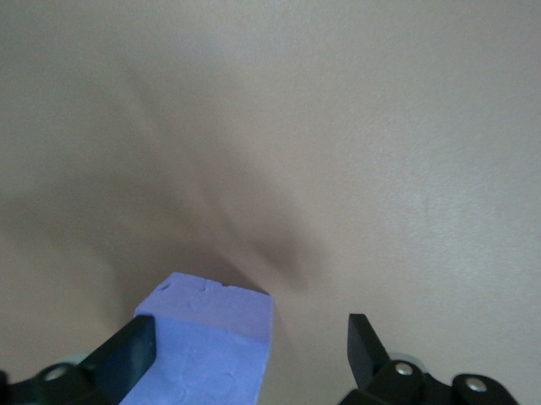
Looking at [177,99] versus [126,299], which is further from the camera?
[126,299]

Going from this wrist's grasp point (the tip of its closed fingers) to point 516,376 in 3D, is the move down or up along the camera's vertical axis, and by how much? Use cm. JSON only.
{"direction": "down", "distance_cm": 4.0}

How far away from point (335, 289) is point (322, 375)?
58 mm

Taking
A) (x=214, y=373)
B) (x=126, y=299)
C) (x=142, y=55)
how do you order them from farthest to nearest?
(x=126, y=299), (x=142, y=55), (x=214, y=373)

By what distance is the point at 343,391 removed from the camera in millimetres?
202

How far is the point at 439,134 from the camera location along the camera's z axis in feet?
0.554

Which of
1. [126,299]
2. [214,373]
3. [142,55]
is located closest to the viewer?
[214,373]

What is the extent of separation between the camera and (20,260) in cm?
19.7

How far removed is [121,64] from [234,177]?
0.084 metres

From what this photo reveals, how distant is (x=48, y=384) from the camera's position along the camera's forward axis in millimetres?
101

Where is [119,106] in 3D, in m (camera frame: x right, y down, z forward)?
(-0.083, -0.054, 0.176)

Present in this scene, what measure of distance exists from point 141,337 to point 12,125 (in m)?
0.143

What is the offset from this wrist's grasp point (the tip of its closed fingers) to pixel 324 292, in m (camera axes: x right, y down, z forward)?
(0.040, -0.012, 0.025)

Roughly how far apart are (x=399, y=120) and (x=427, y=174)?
0.106ft

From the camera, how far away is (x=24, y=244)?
0.639 feet

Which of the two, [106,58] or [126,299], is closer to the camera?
[106,58]

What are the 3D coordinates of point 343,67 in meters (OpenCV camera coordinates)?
(0.036, -0.070, 0.165)

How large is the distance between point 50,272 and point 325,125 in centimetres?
18.5

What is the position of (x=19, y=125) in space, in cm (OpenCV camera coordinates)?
(-14.1, -4.5, 18.1)

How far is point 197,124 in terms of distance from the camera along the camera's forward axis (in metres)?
0.175

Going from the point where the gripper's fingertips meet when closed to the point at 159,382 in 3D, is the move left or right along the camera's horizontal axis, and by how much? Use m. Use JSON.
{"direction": "left", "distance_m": 0.041}

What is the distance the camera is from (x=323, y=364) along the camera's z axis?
19.9cm

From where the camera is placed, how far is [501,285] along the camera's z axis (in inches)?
7.20

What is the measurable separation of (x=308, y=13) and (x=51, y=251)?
7.77 inches

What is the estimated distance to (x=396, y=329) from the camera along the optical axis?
192 mm

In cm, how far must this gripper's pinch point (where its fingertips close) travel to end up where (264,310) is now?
1.2

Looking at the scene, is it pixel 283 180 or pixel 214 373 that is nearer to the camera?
pixel 214 373
